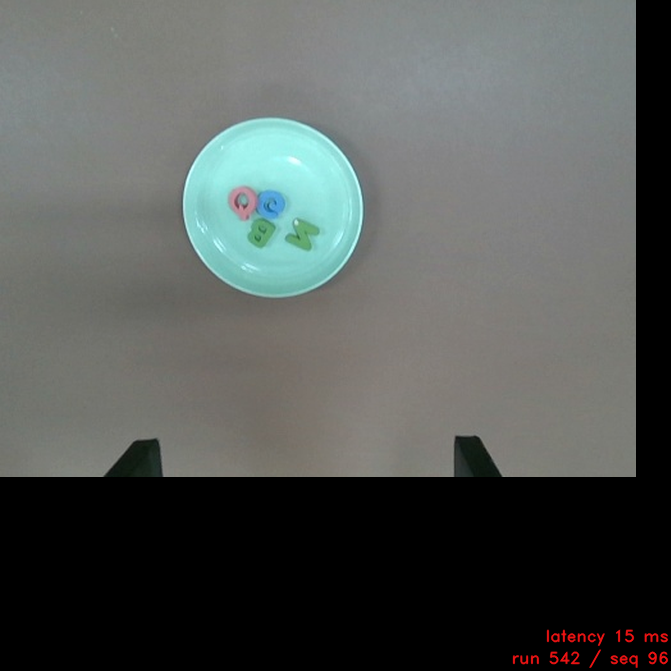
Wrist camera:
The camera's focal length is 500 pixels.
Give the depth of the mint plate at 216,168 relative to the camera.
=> 56 centimetres
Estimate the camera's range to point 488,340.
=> 59 centimetres
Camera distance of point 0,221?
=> 60 centimetres
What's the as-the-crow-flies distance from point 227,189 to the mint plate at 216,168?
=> 3 centimetres
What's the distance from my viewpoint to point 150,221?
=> 59 centimetres
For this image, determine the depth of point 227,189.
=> 57 centimetres
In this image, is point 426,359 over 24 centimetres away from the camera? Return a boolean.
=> True
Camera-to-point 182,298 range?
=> 61 centimetres
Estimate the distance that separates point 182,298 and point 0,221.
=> 23 centimetres
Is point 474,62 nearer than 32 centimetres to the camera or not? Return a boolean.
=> False
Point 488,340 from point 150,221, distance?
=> 43 centimetres
